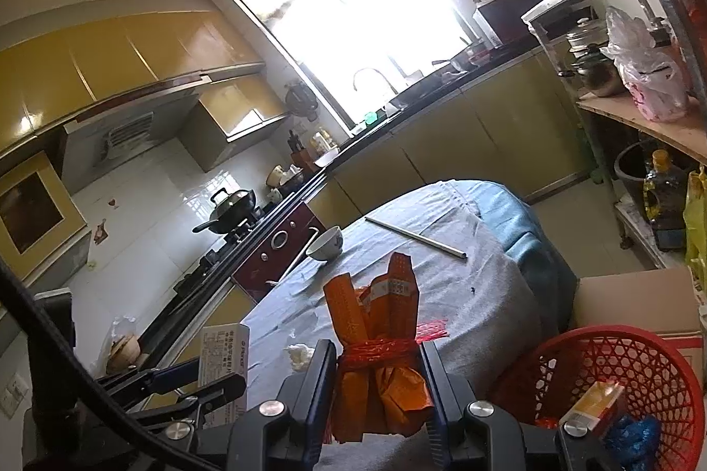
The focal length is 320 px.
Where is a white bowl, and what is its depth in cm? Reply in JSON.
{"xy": [325, 248], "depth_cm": 82.3}
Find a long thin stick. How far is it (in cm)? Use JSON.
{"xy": [403, 232], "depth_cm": 67.9}
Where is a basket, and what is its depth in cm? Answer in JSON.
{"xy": [550, 377], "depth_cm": 30.7}
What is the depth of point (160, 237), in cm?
136.0
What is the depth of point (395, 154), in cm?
159.6
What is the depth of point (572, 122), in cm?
122.3
